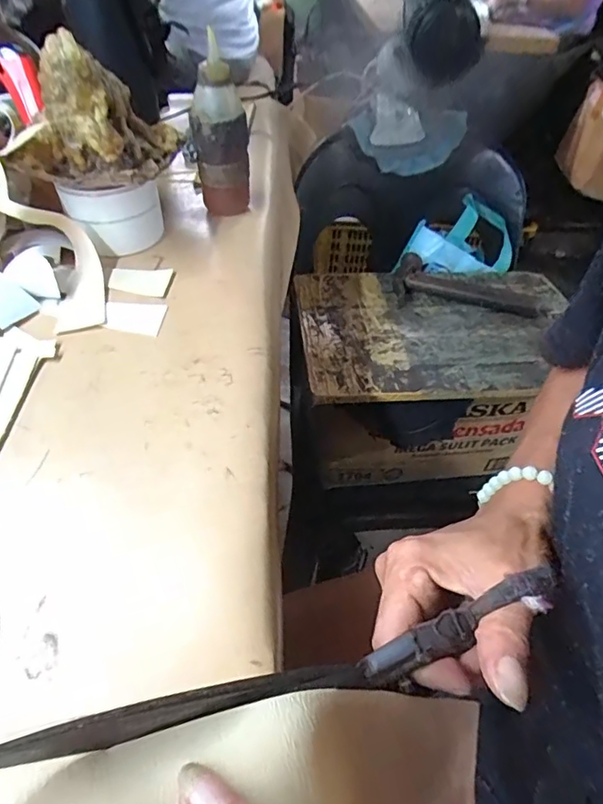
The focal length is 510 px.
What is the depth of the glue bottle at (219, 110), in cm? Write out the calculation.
Edge pixels: (208, 26), (240, 215)
Real span ≈ 17.9 cm
Span in the image = sqrt((240 - 208)^2 + (215 - 26)^2) = 192 px
Depth = focal length * real span / span in the image = 510 * 17.9 / 192 = 47.5 cm
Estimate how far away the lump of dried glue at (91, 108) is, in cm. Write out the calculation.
Edge pixels: (39, 51), (166, 167)
Real span ≈ 13.7 cm
Span in the image = sqrt((166 - 39)^2 + (167 - 51)^2) = 172 px
Depth = focal length * real span / span in the image = 510 * 13.7 / 172 = 40.6 cm
